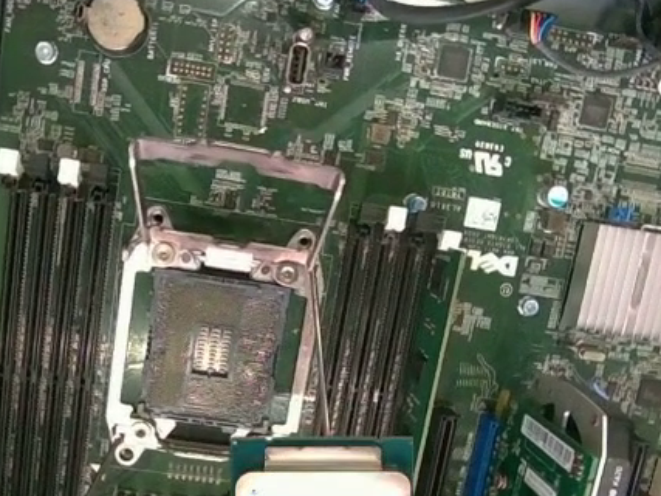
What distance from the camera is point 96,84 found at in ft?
0.722

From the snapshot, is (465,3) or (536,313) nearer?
(465,3)

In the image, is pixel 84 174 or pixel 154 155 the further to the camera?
pixel 84 174

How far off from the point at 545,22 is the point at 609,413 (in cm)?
13.2

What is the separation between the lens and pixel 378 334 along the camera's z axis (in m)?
0.240

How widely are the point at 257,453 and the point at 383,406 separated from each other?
11.1 cm

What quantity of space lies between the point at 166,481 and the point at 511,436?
0.137 m

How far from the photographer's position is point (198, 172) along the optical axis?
0.748 ft

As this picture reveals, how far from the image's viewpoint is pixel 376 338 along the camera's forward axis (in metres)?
0.240

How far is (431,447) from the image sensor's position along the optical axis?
0.247 metres

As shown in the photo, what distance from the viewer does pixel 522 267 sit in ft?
0.816

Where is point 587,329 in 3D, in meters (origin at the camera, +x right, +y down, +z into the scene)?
(0.101, 0.032, 0.247)

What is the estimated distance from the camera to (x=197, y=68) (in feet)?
0.736

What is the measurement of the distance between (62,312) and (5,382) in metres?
0.036

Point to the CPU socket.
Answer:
(209, 352)

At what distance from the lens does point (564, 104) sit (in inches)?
9.58

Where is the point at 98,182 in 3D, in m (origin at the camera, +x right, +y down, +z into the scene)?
(-0.079, -0.022, 0.205)
